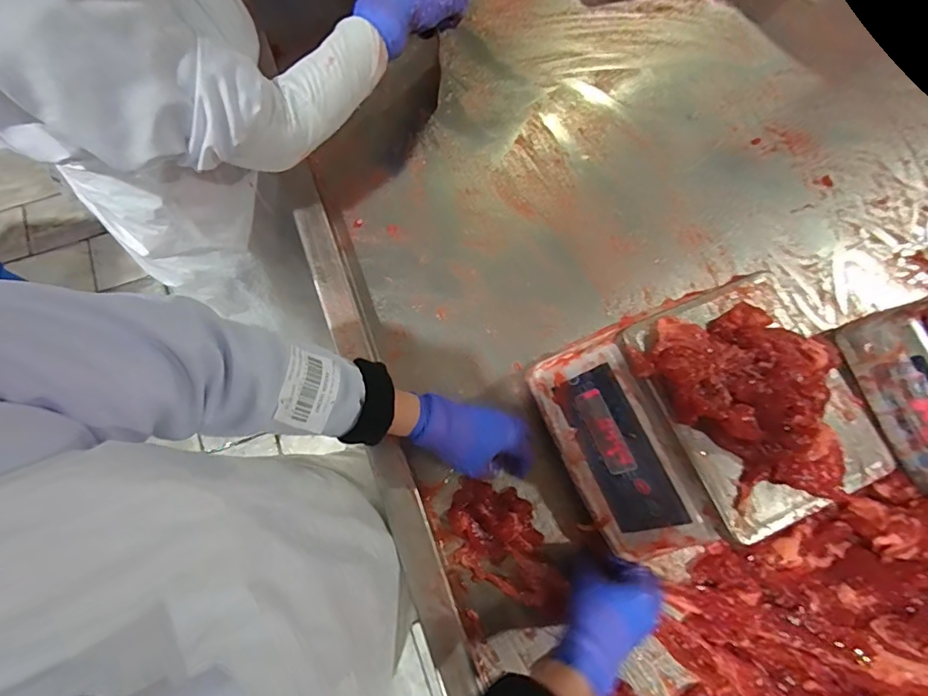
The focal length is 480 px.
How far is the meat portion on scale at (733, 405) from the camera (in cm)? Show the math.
Endpoints: (630, 361), (835, 361)
Actual size ≈ 17.8 cm
Apparent size = 835 - 630 = 205 px
Depth = focal length * actual size / apparent size = 480 * 17.8 / 205 = 41.7 cm
